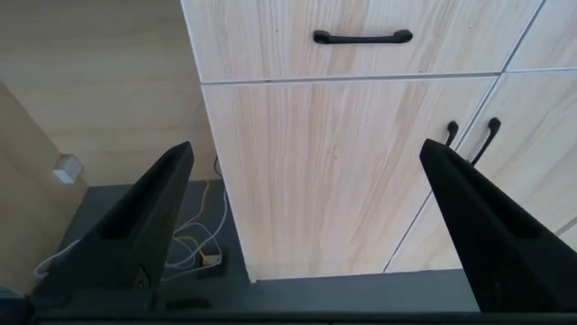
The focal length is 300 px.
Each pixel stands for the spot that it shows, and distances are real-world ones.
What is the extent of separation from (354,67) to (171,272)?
1.001m

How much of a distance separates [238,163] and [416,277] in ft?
2.767

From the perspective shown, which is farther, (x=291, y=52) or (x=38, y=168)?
(x=38, y=168)

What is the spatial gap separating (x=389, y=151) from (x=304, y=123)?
0.609 feet

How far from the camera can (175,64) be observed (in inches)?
36.83

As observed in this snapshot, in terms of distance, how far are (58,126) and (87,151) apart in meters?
0.135

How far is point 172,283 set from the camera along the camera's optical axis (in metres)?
1.064

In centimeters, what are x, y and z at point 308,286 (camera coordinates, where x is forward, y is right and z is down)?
(104.5, 6.5, 44.4)

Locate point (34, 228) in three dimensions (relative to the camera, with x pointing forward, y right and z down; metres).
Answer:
(1.024, -0.892, 0.239)

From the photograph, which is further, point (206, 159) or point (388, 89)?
point (206, 159)

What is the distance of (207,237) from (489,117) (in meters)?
0.997

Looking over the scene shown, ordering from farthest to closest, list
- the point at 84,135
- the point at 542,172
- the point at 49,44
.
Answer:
the point at 84,135, the point at 49,44, the point at 542,172

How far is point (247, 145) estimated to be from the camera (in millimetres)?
533

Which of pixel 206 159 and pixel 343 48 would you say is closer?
pixel 343 48

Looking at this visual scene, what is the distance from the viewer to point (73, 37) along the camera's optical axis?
2.811 feet

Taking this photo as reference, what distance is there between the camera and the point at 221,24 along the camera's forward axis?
1.231 ft

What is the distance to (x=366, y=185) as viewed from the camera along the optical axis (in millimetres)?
646

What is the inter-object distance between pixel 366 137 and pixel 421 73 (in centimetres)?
14.0

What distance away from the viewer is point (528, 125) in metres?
0.567

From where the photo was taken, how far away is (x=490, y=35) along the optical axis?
424 millimetres

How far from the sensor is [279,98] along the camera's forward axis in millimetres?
465

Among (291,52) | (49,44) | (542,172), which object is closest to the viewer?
(291,52)

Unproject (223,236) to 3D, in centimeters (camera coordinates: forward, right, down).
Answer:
(116.0, -26.2, 29.9)
